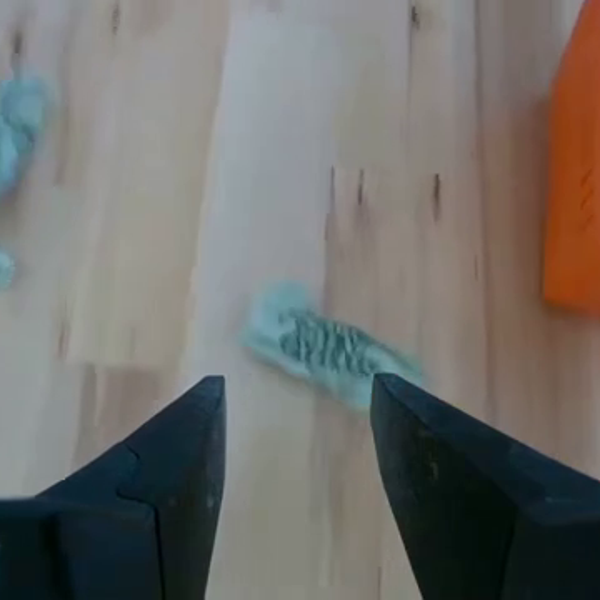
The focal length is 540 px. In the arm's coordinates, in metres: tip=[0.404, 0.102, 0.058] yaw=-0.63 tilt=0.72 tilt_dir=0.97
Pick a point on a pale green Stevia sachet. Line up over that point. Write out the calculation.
Pale green Stevia sachet: at (324, 350)
Going straight down, the gripper lands at: (293, 437)
Gap right in the image ≈ 0.010 m
Gap up in the image ≈ 0.026 m
Image right, in the arm's axes = (cos(yaw), sin(yaw)) = (cos(-0.63), sin(-0.63)) = (0.808, -0.589)
Image up, in the arm's axes = (-sin(yaw), cos(yaw)) = (0.589, 0.808)
Move = gap right × image right + gap up × image up = 0.010 × (0.808, -0.589) + 0.026 × (0.589, 0.808) = (0.023, 0.015) m
Target = tip + move = (0.404, 0.102) + (0.023, 0.015) = (0.427, 0.117) m
Length of the move = √(0.023² + 0.015²) = 0.027 m
Lined up to begin with (within 0.02 m)? 0.027 ≥ 0.02, so no
